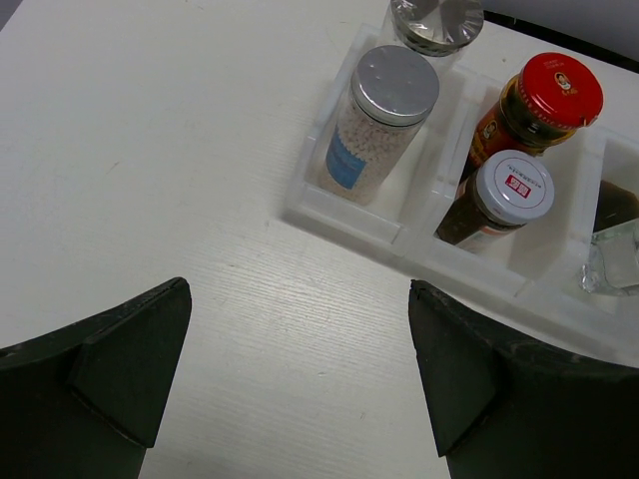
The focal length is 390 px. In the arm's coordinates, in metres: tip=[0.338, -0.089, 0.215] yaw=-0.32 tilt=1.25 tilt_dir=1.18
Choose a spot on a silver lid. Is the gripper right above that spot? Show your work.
Silver lid: at (393, 82)
Where the gripper would land: (264, 344)
Offset right in the image ≈ 0.066 m
Offset up in the image ≈ 0.147 m
Image right, in the arm's axes = (cos(yaw), sin(yaw)) = (cos(-0.32), sin(-0.32)) = (0.949, -0.315)
Image up, in the arm's axes = (-sin(yaw), cos(yaw)) = (0.315, 0.949)
Move = offset right · image right + offset up · image up = 0.066 · (0.949, -0.315) + 0.147 · (0.315, 0.949) = (0.109, 0.119) m
Target = tip + move = (0.338, -0.089) + (0.109, 0.119) = (0.447, 0.030) m
Length of the move = √(0.109² + 0.119²) = 0.161 m
Lined up (within 0.02 m)? 0.161 ≥ 0.02, so no
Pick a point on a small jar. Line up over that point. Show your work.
Small jar: at (386, 104)
Where the gripper would land: (264, 344)
Offset right in the image ≈ 0.061 m
Offset up in the image ≈ 0.131 m
Image right, in the arm's axes = (cos(yaw), sin(yaw)) = (cos(-0.32), sin(-0.32)) = (0.949, -0.315)
Image up, in the arm's axes = (-sin(yaw), cos(yaw)) = (0.315, 0.949)
Move = offset right · image right + offset up · image up = 0.061 · (0.949, -0.315) + 0.131 · (0.315, 0.949) = (0.099, 0.105) m
Target = tip + move = (0.338, -0.089) + (0.099, 0.105) = (0.437, 0.016) m
Length of the move = √(0.099² + 0.105²) = 0.144 m
Lined up to begin with (within 0.02 m)? 0.144 ≥ 0.02, so no
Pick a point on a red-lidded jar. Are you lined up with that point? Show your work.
Red-lidded jar: at (553, 99)
Where the gripper would land: (264, 344)
Offset right in the image ≈ 0.195 m
Offset up in the image ≈ 0.162 m
Image right, in the arm's axes = (cos(yaw), sin(yaw)) = (cos(-0.32), sin(-0.32)) = (0.949, -0.315)
Image up, in the arm's axes = (-sin(yaw), cos(yaw)) = (0.315, 0.949)
Move = offset right · image right + offset up · image up = 0.195 · (0.949, -0.315) + 0.162 · (0.315, 0.949) = (0.236, 0.092) m
Target = tip + move = (0.338, -0.089) + (0.236, 0.092) = (0.574, 0.003) m
Length of the move = √(0.236² + 0.092²) = 0.253 m
Lined up (within 0.02 m)? 0.253 ≥ 0.02, so no
